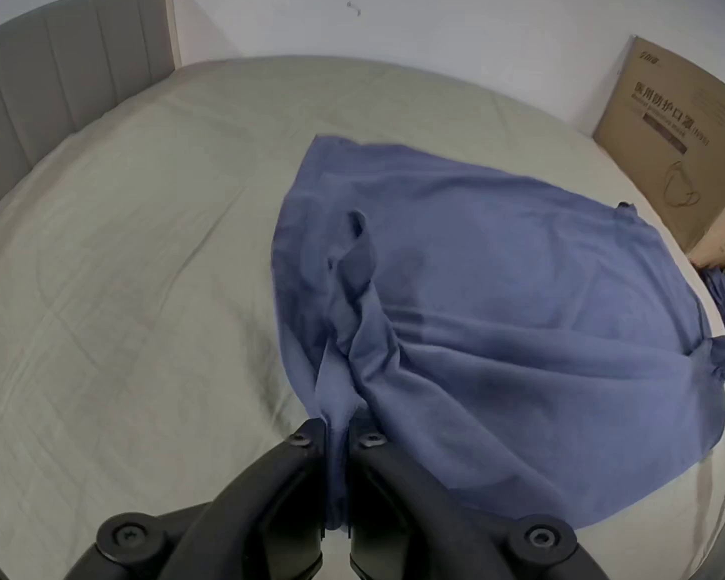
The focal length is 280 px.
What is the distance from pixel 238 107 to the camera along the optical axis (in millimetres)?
339

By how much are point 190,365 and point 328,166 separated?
20.3 cm

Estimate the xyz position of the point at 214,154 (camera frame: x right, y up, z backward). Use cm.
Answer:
(-15.4, 14.7, -25.3)

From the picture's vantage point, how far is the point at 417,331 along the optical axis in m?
0.16

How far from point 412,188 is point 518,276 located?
0.384ft

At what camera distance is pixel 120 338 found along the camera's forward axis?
13.1 centimetres

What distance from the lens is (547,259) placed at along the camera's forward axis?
21.8cm

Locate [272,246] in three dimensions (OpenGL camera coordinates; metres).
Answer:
(-0.061, 0.030, -0.186)

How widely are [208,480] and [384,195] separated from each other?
232mm

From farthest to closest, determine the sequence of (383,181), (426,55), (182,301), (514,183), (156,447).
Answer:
1. (426,55)
2. (514,183)
3. (383,181)
4. (182,301)
5. (156,447)

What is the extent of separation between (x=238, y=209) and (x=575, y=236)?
1.073 feet

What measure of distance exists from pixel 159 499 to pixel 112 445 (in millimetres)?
41

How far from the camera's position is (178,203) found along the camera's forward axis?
0.20m

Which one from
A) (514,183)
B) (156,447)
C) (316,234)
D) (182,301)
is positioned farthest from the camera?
(514,183)

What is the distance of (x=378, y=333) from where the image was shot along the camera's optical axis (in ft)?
0.48

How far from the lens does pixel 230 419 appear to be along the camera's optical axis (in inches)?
4.74

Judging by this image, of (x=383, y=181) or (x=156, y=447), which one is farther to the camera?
(x=383, y=181)

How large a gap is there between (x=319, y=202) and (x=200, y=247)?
0.314ft

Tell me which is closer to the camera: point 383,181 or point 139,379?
point 139,379

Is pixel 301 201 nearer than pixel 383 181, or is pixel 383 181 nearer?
pixel 301 201

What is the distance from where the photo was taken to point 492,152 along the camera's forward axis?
34.4cm

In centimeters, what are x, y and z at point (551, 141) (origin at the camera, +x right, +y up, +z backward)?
(41.8, 32.3, -47.9)

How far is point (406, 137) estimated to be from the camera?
32.0 cm
